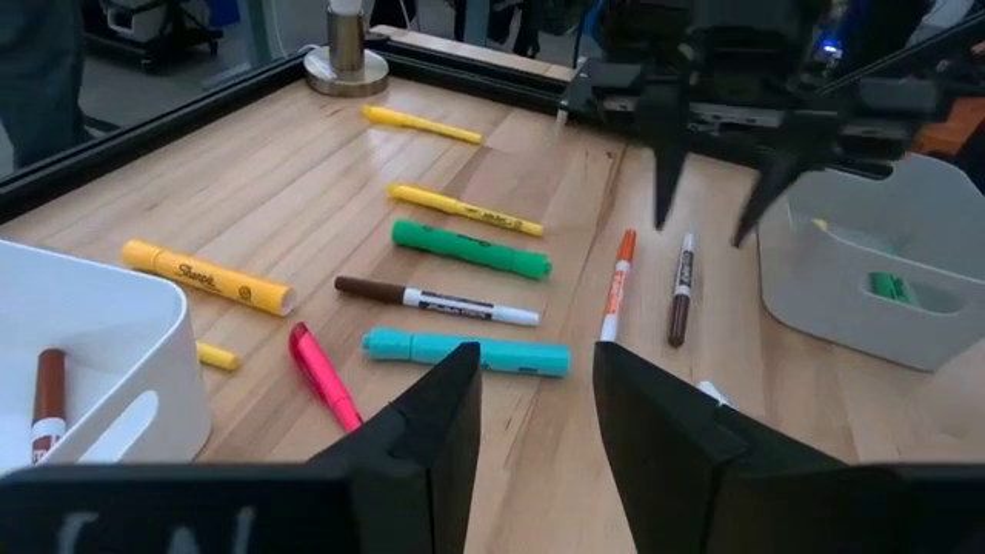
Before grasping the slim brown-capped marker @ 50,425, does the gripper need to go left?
yes
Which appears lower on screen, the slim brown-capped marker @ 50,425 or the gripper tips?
the slim brown-capped marker @ 50,425
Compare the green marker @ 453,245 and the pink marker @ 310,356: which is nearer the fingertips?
pink marker
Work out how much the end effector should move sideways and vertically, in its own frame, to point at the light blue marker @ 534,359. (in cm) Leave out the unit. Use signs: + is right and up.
(1.2, -8.9)
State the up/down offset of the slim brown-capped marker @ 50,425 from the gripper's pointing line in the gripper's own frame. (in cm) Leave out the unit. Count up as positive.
-8.7
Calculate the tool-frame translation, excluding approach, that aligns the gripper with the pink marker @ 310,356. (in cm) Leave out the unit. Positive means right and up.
(-11.7, -8.1)
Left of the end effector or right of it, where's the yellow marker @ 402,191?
left
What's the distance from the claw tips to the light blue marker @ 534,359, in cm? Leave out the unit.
19.0
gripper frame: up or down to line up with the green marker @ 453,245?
down
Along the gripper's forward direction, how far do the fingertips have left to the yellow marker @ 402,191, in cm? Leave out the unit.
33.0
